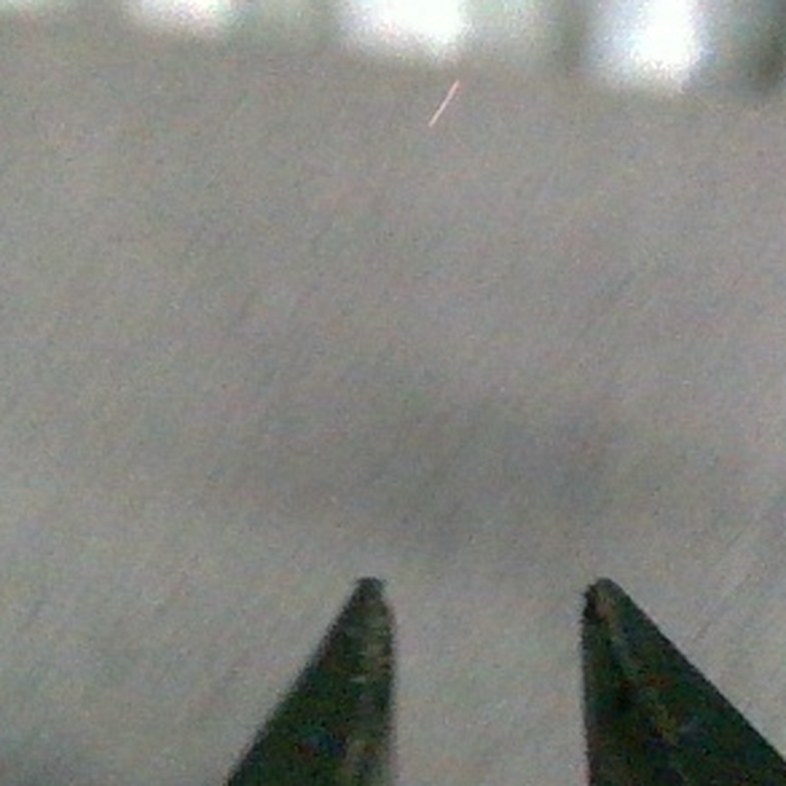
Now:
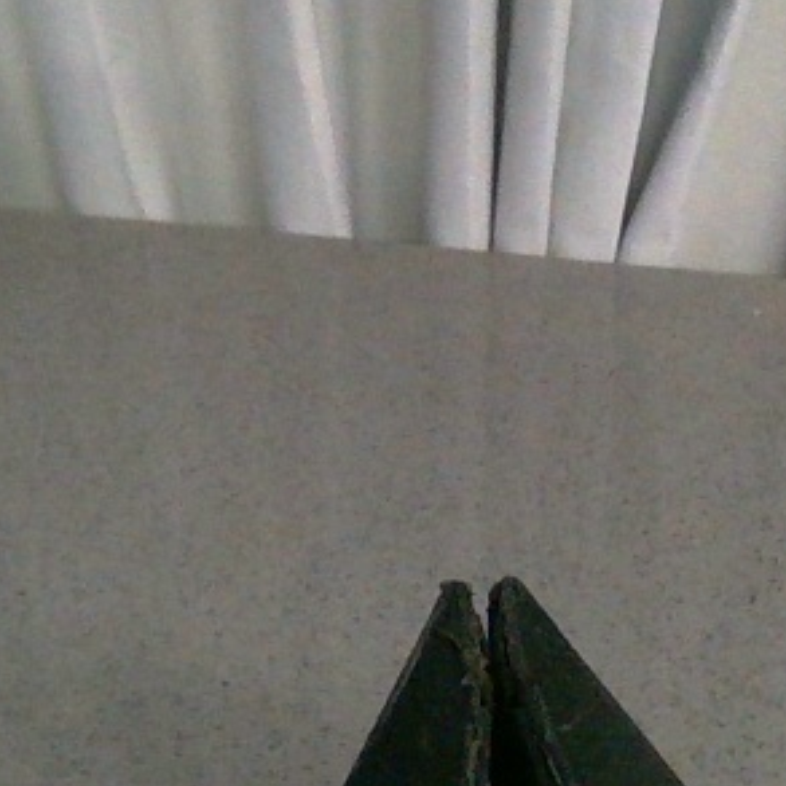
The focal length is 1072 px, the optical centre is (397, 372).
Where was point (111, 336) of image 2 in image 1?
[421, 247]
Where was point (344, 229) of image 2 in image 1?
[690, 68]
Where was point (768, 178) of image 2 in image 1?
out of view
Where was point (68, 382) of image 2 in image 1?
[382, 322]
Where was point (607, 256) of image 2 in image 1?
out of view
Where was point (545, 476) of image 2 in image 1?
out of view
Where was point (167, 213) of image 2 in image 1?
[458, 38]
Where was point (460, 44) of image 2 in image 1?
out of view
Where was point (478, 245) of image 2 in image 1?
out of view
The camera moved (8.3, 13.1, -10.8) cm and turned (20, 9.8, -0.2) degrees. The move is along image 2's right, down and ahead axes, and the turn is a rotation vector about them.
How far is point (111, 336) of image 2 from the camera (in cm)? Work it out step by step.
Same point in image 1: (421, 247)
Lens distortion: small
Without the rotation = (421, 247) rotated by (-20, -9.8, 0.2) degrees = (233, 628)
Disparity in y = 628 − 336 = 292 px
Pixels from centre = 628 − 372 = 256 px
Depth = (focal length × move down − pixels from centre × move ahead) / disparity = (1072 × 13.1 − 256 × (-10.8)) / 292 = (14043.2 − (-2764.8)) / 292 = 16808 / 292 = 57.6 cm
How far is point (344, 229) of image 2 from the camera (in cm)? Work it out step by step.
Same point in image 1: (690, 68)
Lens distortion: small
Without the rotation = (690, 68) rotated by (-20, -9.8, 0.2) degrees = (492, 455)
Disparity in y = 455 − 229 = 226 px
Pixels from centre = 455 − 372 = 83 px
Depth = (focal length × move down − pixels from centre × move ahead) / disparity = (1072 × 13.1 − 83 × (-10.8)) / 226 = (14043.2 − (-896.4)) / 226 = 14939.6 / 226 = 66.1 cm
